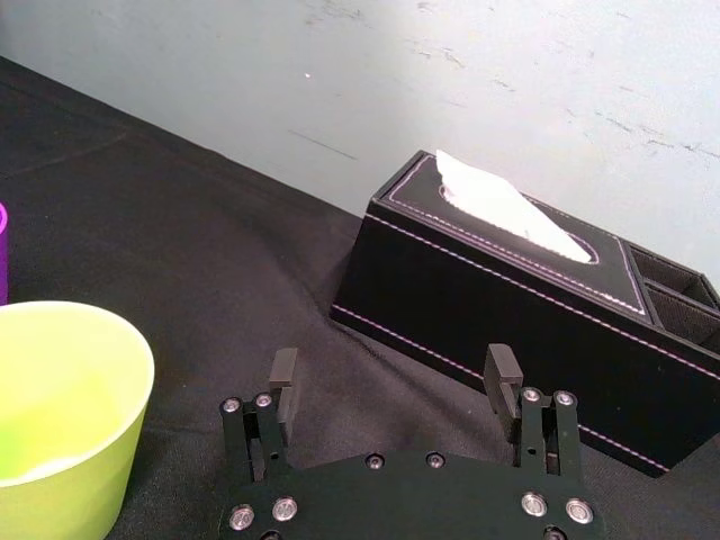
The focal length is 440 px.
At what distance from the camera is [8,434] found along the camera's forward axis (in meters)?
0.16

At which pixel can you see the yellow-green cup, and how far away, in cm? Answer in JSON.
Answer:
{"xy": [56, 406], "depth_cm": 16.6}

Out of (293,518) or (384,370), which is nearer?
(293,518)

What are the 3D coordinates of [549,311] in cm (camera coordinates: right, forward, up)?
(10.5, 25.2, -1.9)

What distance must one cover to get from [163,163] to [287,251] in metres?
0.16

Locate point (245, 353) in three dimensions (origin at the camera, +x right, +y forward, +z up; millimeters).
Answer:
(-70, 262, -45)

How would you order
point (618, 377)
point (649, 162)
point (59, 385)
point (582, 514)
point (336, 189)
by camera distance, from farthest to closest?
point (336, 189), point (649, 162), point (618, 377), point (59, 385), point (582, 514)

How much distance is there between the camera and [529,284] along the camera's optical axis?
9.79 inches

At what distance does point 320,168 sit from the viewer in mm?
719

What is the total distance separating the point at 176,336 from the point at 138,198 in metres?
0.15

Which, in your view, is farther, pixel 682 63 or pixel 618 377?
pixel 682 63

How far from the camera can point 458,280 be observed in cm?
26.2

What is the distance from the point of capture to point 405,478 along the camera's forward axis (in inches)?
4.75

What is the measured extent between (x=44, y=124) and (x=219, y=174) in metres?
0.16

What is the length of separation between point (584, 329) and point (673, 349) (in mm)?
45

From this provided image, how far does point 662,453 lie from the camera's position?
0.27 meters

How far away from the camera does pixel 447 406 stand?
0.28 m

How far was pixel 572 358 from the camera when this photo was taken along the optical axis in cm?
26.2
